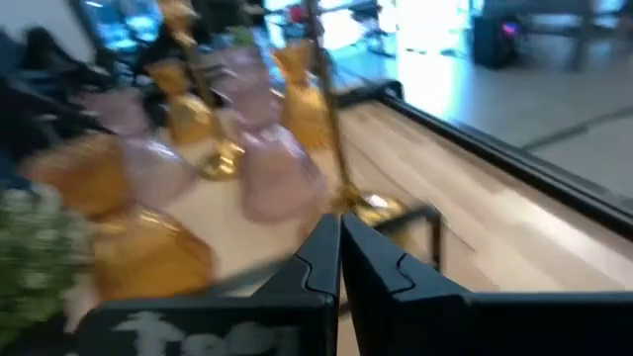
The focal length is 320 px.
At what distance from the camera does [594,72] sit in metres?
2.644

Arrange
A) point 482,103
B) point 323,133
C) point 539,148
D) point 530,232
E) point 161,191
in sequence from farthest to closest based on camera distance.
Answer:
point 482,103, point 539,148, point 530,232, point 323,133, point 161,191

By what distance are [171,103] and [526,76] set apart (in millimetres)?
3384

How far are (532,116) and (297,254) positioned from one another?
8.982ft

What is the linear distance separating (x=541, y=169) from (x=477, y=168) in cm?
7.9

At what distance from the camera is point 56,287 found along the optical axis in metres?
0.266

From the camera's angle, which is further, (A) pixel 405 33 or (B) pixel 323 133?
(A) pixel 405 33

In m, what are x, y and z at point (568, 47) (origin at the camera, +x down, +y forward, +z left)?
(-1.285, 3.167, -2.519)

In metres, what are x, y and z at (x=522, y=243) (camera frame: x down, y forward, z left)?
(0.071, 0.337, -0.220)

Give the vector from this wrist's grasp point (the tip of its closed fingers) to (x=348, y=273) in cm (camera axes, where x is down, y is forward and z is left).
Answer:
(0.9, -1.7, 0.1)

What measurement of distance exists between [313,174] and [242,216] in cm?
5.9

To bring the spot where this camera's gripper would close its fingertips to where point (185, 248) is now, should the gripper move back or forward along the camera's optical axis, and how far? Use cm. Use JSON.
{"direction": "forward", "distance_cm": 7.5}

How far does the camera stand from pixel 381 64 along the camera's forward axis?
4.062m

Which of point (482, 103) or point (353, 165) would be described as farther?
point (482, 103)

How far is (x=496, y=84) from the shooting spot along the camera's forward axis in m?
2.922

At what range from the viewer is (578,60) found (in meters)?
2.907

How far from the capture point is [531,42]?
3.409m

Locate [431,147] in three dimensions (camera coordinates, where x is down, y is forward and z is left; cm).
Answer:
(-5.0, 54.6, -19.8)

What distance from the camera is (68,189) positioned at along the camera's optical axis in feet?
0.500

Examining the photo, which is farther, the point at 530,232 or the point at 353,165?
the point at 353,165

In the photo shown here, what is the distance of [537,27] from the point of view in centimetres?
328.4

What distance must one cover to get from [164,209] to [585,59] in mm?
3870

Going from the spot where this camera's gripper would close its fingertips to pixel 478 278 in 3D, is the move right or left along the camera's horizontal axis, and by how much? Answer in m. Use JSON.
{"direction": "right", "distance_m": 0.150}

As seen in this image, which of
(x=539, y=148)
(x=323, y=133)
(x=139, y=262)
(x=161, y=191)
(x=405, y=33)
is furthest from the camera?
(x=405, y=33)

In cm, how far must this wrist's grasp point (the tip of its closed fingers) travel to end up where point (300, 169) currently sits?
11.7

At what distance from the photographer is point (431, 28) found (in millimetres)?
4054

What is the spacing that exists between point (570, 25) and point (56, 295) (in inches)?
164.20
